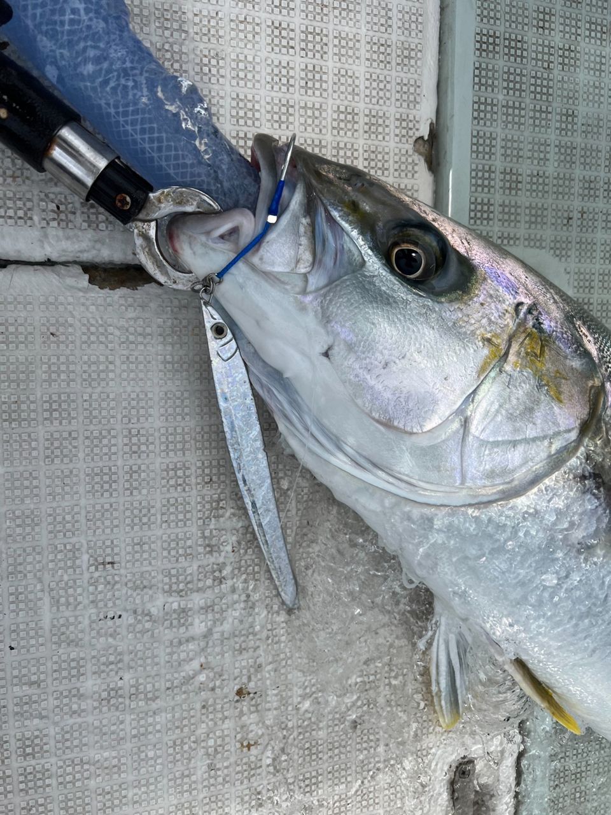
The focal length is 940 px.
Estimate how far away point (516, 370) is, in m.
0.479
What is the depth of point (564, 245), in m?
0.658
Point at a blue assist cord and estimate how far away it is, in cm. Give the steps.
Pixel: (270, 215)
Endpoints: (219, 280), (294, 134)
Size in the image = √((294 − 219)² + (280 − 134)²) = 164 px
Actual size ≈ 8.2 cm
Depth = focal length × actual size / size in the image = 940 × 8.2 / 164 = 47.0 cm
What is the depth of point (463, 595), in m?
0.544
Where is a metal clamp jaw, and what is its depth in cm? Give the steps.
Pixel: (157, 233)
Endpoints: (157, 281), (176, 186)
Size in the image = √((176 − 157)² + (281 − 186)²) = 97 px
Actual size ≈ 5.1 cm
Depth = focal length × actual size / size in the image = 940 × 5.1 / 97 = 49.4 cm
